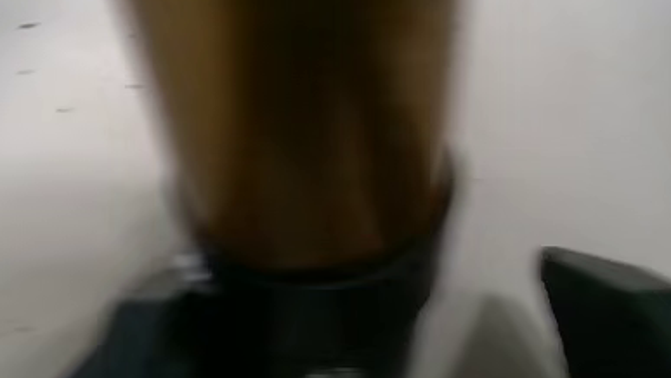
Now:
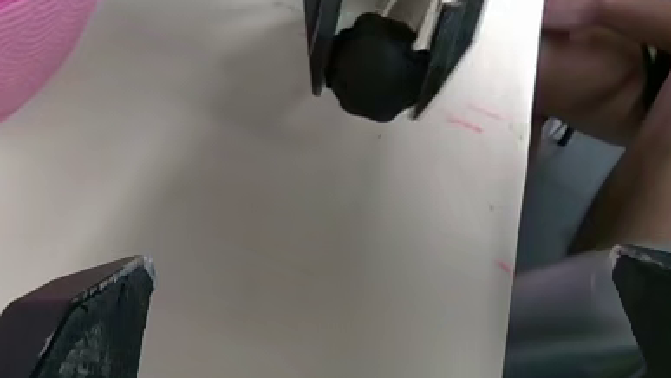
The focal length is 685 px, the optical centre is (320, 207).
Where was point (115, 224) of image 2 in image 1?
out of view
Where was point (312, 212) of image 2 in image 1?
out of view
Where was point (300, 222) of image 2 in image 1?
out of view
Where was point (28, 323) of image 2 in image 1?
on the gripper
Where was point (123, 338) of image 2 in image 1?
on the gripper
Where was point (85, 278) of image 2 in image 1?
on the gripper
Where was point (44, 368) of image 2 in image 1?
on the gripper
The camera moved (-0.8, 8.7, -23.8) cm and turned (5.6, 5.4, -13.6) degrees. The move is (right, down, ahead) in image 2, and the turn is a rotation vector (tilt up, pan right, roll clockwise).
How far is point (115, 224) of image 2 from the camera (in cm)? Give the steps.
Match in image 1: out of view, so can't triangulate
Estimated depth ~ 26.6 cm
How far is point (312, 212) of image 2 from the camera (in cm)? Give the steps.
Match in image 1: out of view, so can't triangulate
Estimated depth ~ 29.1 cm
